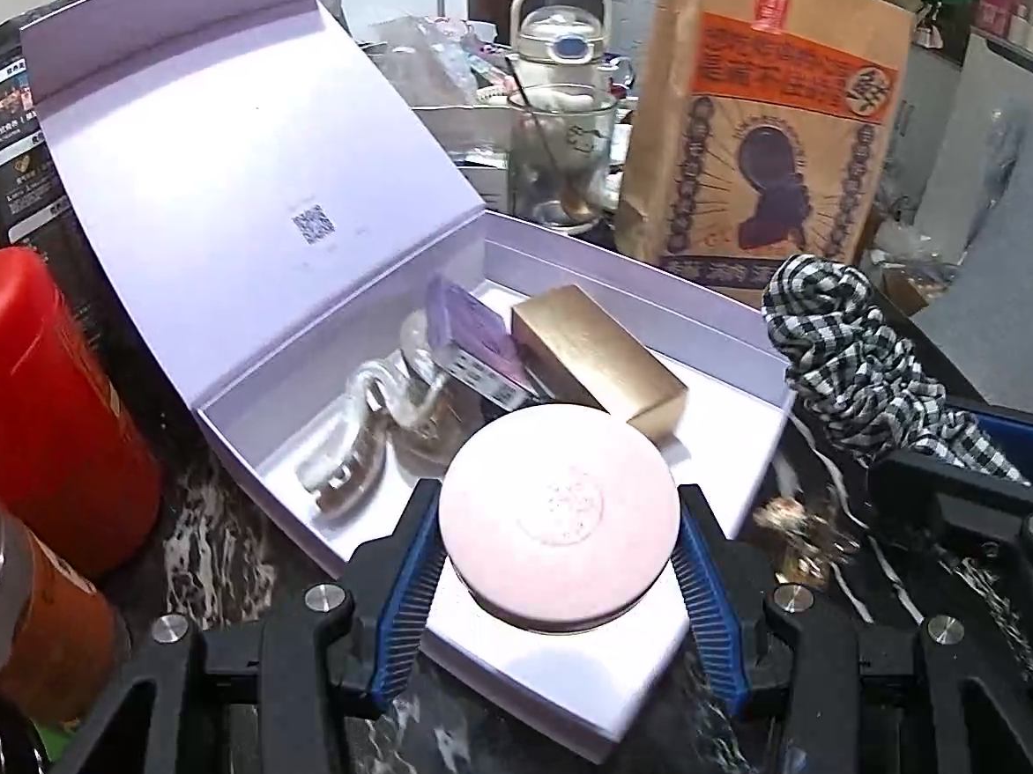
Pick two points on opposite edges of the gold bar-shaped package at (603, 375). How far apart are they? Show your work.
True span ≈ 10.6 cm
Endpoints: (523, 301), (668, 434)
Span in the image = sqrt((668 - 523)^2 + (434 - 301)^2) = 197 px
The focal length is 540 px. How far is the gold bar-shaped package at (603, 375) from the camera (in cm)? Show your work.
Distance from the camera = focal length * true span / span in the image = 540 * 10.6 / 197 = 29.1 cm
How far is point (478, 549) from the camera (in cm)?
9.9
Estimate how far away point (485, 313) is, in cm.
30.6
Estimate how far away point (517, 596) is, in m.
0.093
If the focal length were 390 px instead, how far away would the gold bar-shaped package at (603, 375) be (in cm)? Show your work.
Distance from the camera = focal length * true span / span in the image = 390 * 10.6 / 197 = 21.0 cm
